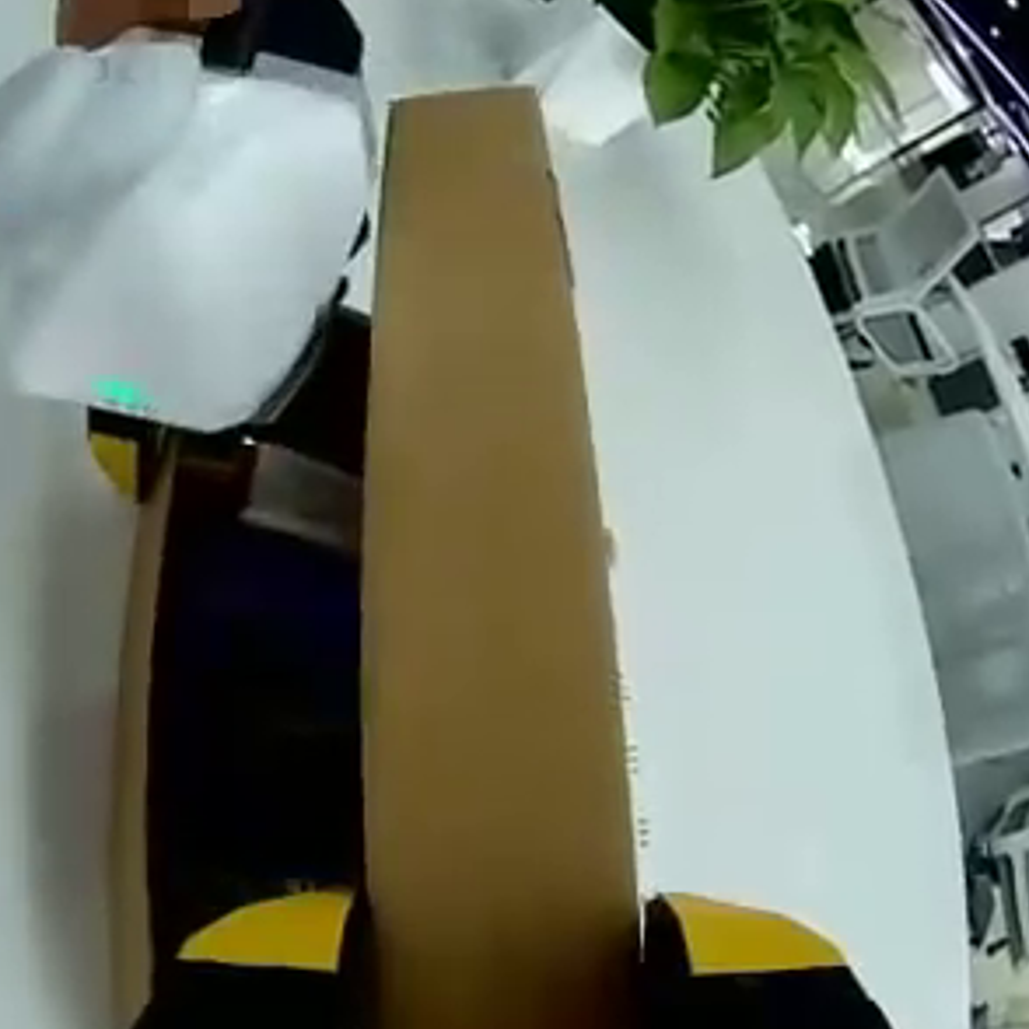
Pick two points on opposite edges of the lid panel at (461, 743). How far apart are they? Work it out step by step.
True size ~ 4.1 cm
Endpoints: (365, 749), (623, 734)
Size in the image = sqrt((623 - 365)**2 + (749 - 734)**2) = 258 px
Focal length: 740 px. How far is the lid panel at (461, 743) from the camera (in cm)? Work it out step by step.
Depth = focal length * true size / size in the image = 740 * 4.1 / 258 = 11.8 cm
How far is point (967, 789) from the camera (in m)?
1.97
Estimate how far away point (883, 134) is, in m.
4.00
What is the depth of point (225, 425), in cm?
14.8
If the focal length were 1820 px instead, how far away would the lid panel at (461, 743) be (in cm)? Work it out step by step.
Depth = focal length * true size / size in the image = 1820 * 4.1 / 258 = 28.9 cm
